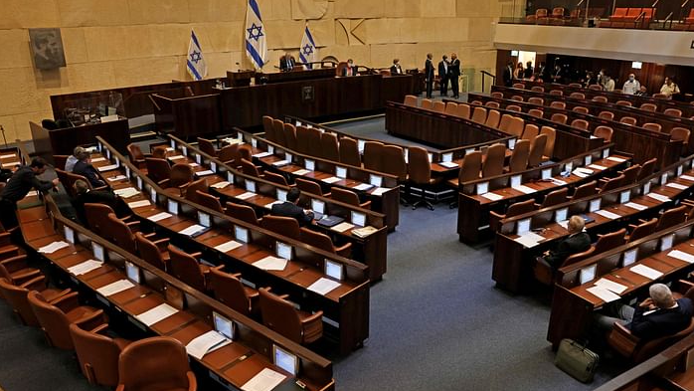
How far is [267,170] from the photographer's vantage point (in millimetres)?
9184

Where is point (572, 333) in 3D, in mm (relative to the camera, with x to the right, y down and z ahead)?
(2188, 1341, 4907)

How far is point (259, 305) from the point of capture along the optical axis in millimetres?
5121

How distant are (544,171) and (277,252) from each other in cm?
497

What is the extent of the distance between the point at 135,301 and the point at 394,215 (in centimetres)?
408

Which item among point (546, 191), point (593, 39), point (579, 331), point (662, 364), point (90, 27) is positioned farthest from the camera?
point (593, 39)

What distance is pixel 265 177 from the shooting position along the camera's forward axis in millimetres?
8606

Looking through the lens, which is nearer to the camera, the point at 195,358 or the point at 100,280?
the point at 195,358

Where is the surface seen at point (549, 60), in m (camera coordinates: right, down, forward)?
(8.28, -5.54, 20.54)

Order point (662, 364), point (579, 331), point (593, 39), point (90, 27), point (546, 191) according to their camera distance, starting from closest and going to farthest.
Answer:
point (662, 364) < point (579, 331) < point (546, 191) < point (90, 27) < point (593, 39)

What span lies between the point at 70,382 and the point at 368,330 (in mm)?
2779

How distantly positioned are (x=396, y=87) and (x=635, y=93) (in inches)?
280

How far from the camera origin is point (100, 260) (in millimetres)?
5621

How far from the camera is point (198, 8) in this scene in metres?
15.0

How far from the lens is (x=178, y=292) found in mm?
4661

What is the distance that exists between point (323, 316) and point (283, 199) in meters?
2.49

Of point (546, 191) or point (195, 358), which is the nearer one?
point (195, 358)

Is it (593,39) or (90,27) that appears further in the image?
(593,39)

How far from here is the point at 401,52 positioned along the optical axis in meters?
19.6

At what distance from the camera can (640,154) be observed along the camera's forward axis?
1065 centimetres

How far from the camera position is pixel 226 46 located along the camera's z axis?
1574 cm

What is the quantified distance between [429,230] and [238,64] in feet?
34.3

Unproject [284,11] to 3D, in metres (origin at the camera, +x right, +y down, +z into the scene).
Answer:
(-2.01, -5.98, 16.56)
